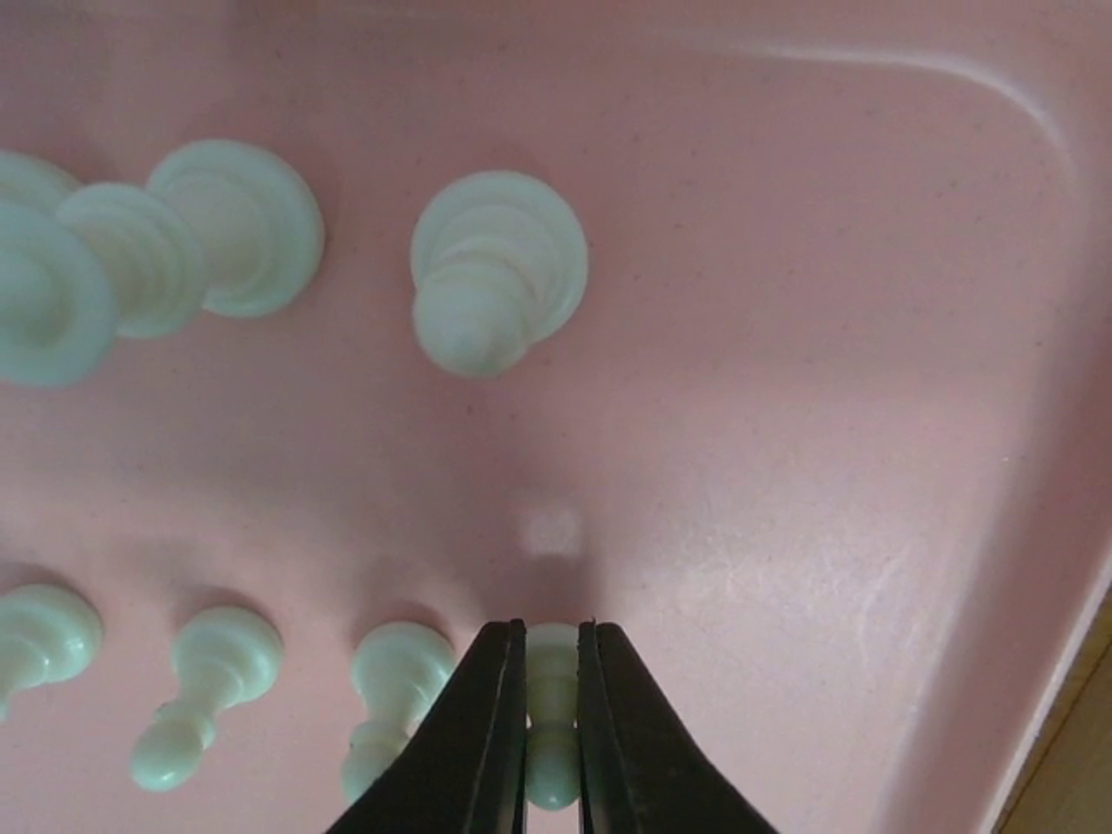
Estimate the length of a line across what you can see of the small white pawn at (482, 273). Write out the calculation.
Actual size ≈ 2.0 cm
Edges: (412, 273), (586, 273)
Size in the image = 586 − 412 = 174 px
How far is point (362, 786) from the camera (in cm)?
8.3
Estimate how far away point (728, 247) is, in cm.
8.0
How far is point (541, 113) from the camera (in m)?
0.074
